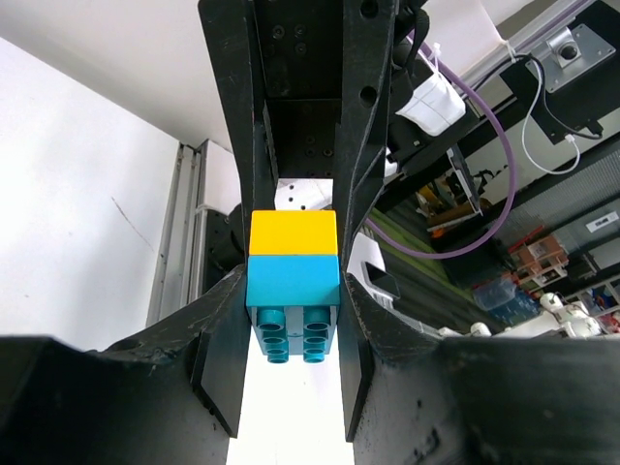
The yellow lego lies at roughly 14.2 cm from the camera.
The span of the yellow lego along its longest direction is 3.2 cm.
